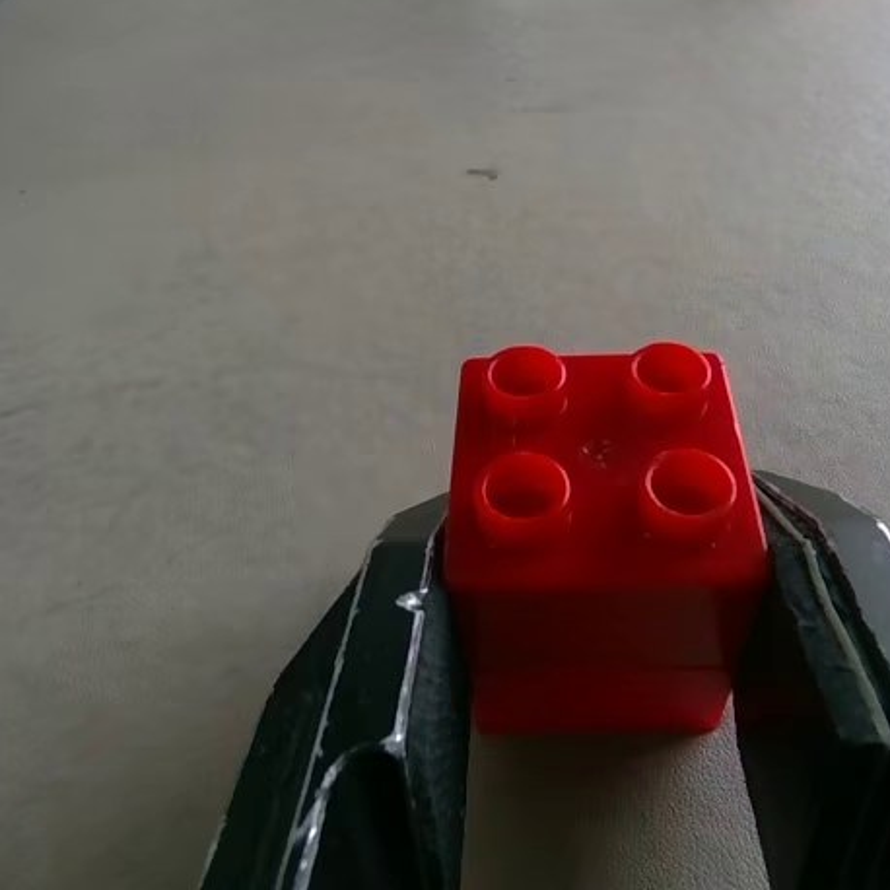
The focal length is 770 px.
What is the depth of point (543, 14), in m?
0.250
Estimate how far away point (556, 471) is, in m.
0.074
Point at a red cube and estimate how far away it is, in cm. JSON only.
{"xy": [607, 558], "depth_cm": 7.1}
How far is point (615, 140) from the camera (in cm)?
19.3
